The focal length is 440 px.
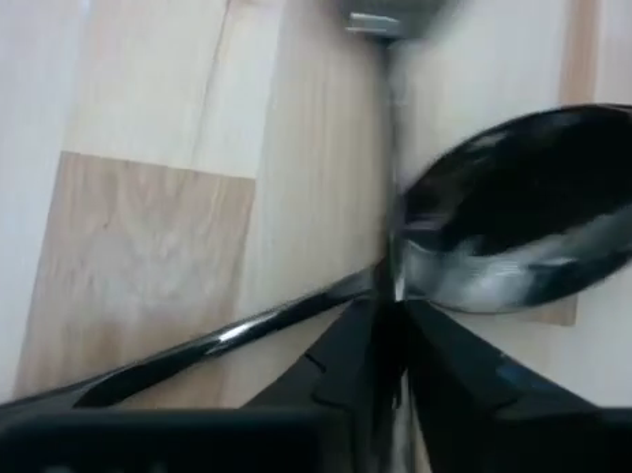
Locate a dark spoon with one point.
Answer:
(548, 211)

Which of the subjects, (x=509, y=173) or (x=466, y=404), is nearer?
(x=466, y=404)

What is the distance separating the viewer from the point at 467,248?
9.5 cm

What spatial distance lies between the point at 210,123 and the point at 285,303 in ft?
0.154

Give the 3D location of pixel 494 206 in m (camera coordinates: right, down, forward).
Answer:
(0.040, -0.007, 0.096)

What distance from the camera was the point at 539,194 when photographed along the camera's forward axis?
0.095 meters

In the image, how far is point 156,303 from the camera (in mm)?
105

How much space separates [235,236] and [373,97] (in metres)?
0.049

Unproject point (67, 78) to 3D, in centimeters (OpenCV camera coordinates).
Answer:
(-5.8, -3.7, 10.8)

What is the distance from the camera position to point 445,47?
0.113 metres

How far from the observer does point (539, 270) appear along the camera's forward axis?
0.091 meters

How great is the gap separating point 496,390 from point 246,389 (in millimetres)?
61

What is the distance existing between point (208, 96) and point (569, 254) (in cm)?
9.1

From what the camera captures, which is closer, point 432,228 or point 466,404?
point 466,404

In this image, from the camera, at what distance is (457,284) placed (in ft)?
0.310

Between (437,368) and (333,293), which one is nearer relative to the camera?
(437,368)

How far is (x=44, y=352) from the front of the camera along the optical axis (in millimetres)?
104

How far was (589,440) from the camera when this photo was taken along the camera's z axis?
36mm
